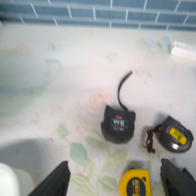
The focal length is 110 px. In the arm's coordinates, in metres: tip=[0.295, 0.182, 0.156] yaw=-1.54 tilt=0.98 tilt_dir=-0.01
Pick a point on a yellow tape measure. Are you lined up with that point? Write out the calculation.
Yellow tape measure: at (135, 184)
Going straight down, the gripper lands at: (108, 167)
Error right in the image: about 0.045 m
Error up in the image: about -0.024 m
Image right, in the arm's axes = (cos(yaw), sin(yaw)) = (cos(-1.54), sin(-1.54)) = (0.031, -1.000)
Image up, in the arm's axes = (-sin(yaw), cos(yaw)) = (1.000, 0.031)
Move = error right * image right + error up * image up = 0.045 * (0.031, -1.000) + (-0.024) * (1.000, 0.031) = (-0.023, -0.046) m
Target = tip + move = (0.295, 0.182) + (-0.023, -0.046) = (0.272, 0.136) m
Length of the move = sqrt((-0.023)^2 + (-0.046)^2) = 0.051 m
Lined up (within 0.02 m)? 0.051 >= 0.02, so no
